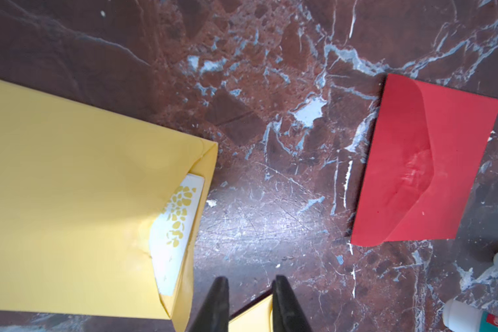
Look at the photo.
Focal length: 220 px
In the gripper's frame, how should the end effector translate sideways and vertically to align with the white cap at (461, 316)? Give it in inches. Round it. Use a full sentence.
To center the white cap at (461, 316) on the tool axis, the gripper moves 6 in right and 3 in down.
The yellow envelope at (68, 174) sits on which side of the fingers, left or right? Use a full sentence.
Relative to my fingers, the yellow envelope at (68, 174) is on my left.
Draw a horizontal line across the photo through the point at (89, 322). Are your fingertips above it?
Yep.
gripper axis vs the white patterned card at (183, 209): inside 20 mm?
nope
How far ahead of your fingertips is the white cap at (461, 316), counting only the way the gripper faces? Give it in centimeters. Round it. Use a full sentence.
Along the tool axis, the white cap at (461, 316) sits beyond the tool tip by 4 cm.
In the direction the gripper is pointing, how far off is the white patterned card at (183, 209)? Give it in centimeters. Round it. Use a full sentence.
Measured along the approach axis, the fingertips are short of the white patterned card at (183, 209) by 3 cm.
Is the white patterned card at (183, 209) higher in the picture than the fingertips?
Yep.
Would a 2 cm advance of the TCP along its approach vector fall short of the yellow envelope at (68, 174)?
yep
